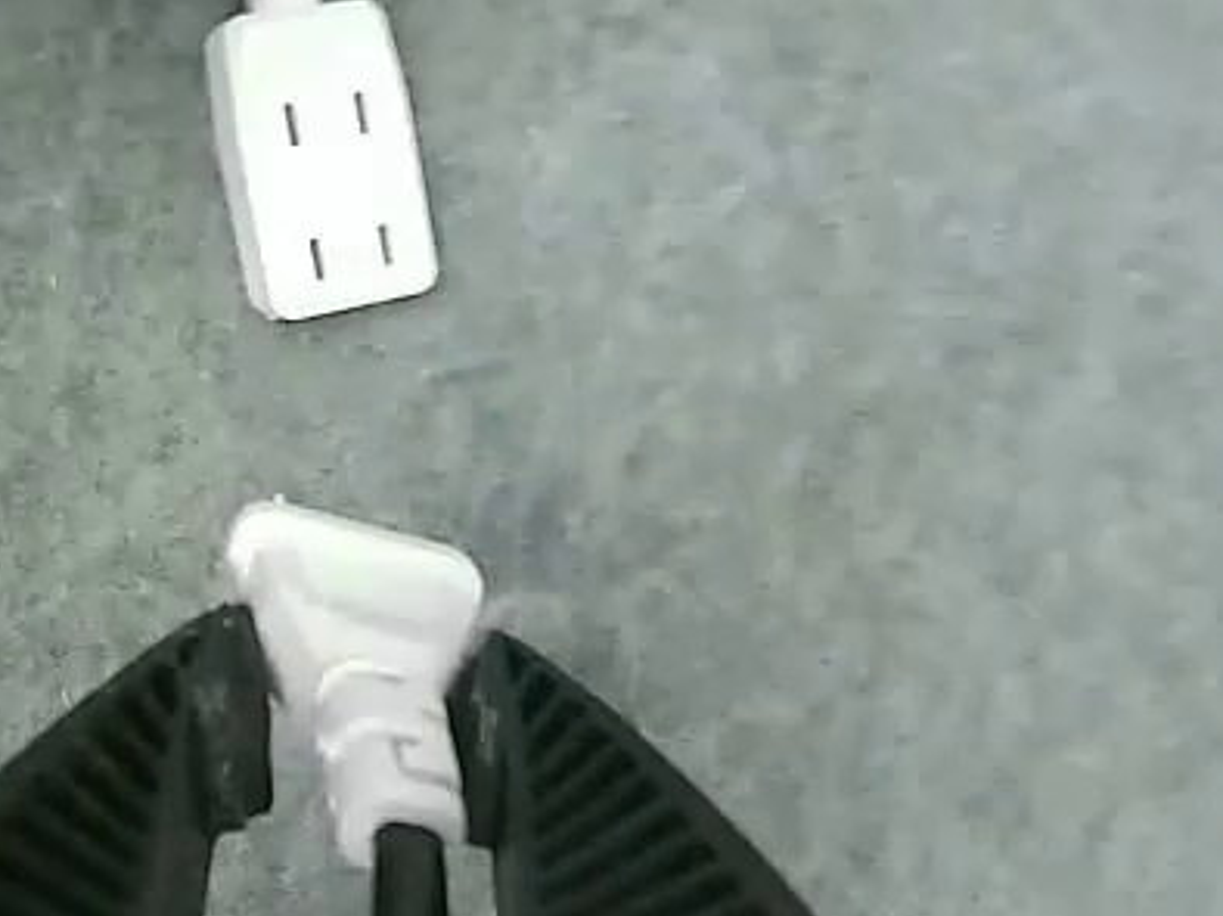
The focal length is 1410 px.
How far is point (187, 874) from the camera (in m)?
0.11
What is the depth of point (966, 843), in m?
0.34
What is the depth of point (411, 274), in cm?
26.3
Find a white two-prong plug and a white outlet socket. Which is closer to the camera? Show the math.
White two-prong plug: pixel (358, 607), depth ≈ 13.4 cm
White outlet socket: pixel (324, 163), depth ≈ 25.2 cm
Comparison: 13.4 < 25.2
Answer: white two-prong plug
